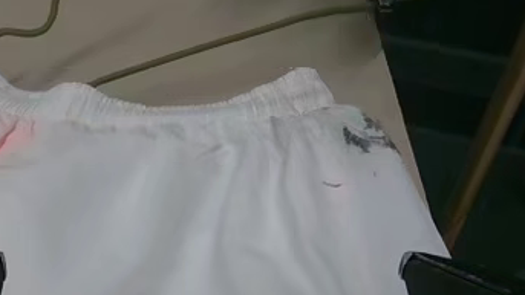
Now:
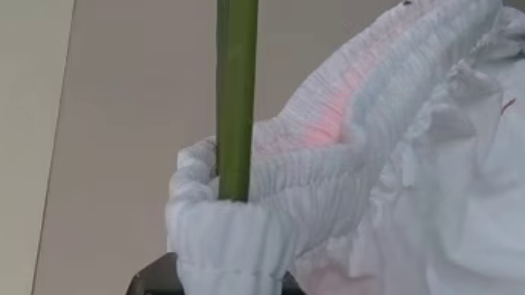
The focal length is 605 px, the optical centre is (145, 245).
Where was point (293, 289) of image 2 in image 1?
on the gripper
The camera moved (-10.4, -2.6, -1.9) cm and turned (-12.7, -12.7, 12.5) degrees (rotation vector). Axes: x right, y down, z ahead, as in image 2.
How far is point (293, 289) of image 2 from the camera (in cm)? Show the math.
Same point in image 1: it moves with the camera, so can't triangulate
Depth by eye: about 7.1 cm
